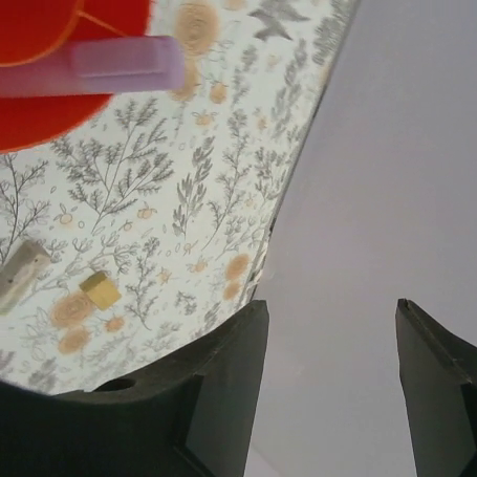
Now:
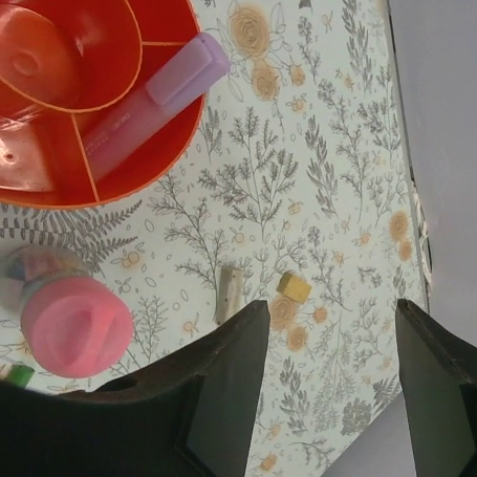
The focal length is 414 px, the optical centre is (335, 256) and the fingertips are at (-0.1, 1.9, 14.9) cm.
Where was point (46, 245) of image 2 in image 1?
out of view
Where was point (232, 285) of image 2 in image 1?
[28, 268]
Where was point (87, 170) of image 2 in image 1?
out of view
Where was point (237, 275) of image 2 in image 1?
[41, 260]
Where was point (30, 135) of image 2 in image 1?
out of view
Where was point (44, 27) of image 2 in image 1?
out of view
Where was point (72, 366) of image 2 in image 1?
out of view
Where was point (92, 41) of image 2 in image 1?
out of view
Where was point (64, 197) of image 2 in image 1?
out of view
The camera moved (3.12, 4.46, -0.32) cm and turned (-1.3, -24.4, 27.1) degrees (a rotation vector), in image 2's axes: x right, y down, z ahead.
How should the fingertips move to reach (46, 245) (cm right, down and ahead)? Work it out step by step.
In image 1: out of view, so can't triangulate
Estimated depth ≈ 26.2 cm
Right of the camera ≈ -18.6 cm
Down from the camera ≈ -0.7 cm
Offset = (right, down, depth) − fingertips = (-18.6, -0.7, 26.2) − (-0.1, 1.9, 14.9) = (-18.5, -2.6, 11.3) cm
Between the fingers? no
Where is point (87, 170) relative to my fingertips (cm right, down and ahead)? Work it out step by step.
In image 1: out of view, so can't triangulate
Estimated depth ≈ 19.6 cm
Right of the camera ≈ -11.9 cm
Down from the camera ≈ -4.1 cm
Offset = (right, down, depth) − fingertips = (-11.9, -4.1, 19.6) − (-0.1, 1.9, 14.9) = (-11.8, -6.0, 4.7) cm
Between the fingers? no
